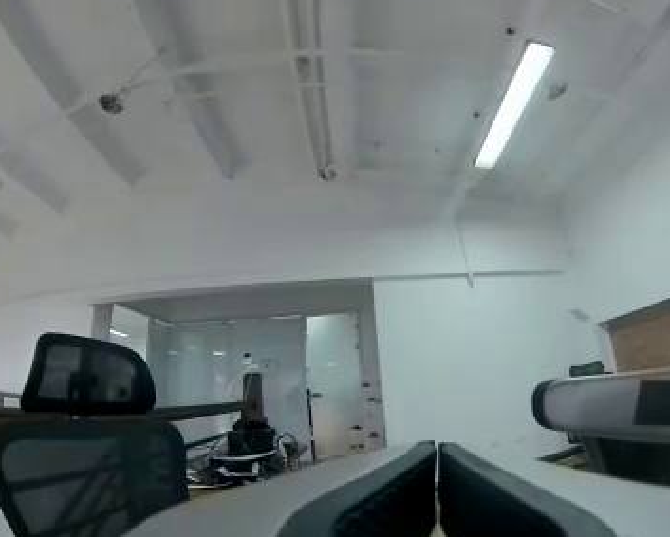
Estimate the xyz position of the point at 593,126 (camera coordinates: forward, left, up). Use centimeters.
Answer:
(204.4, -249.5, 160.8)

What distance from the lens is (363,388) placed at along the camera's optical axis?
377.6 centimetres

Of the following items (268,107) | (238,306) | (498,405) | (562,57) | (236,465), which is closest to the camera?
(236,465)

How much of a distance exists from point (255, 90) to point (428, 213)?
2177 millimetres

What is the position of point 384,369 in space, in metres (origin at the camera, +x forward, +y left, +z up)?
(2.635, -0.442, -0.968)

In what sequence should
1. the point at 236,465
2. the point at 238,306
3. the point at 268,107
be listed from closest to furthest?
the point at 236,465 → the point at 268,107 → the point at 238,306

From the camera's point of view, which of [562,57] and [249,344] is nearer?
[562,57]

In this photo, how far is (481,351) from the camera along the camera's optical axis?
253.7cm

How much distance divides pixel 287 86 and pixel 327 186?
1175mm

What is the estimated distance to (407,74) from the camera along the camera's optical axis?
2.251 meters

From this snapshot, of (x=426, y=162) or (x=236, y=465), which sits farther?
(x=426, y=162)

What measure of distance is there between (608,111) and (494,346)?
108.51 inches

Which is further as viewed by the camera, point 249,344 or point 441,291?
point 249,344

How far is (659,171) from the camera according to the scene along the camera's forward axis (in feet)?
4.892

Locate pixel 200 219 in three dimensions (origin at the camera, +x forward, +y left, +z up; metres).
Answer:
(3.471, 1.597, 0.586)

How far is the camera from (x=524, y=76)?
1469 mm

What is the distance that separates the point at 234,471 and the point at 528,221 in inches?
144.10

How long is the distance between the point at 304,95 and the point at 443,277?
2.188 metres

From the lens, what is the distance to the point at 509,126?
185.8cm

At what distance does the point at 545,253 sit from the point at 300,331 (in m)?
3.906

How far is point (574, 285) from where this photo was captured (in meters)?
2.605

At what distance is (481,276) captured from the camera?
2807 mm

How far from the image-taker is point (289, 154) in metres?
3.388
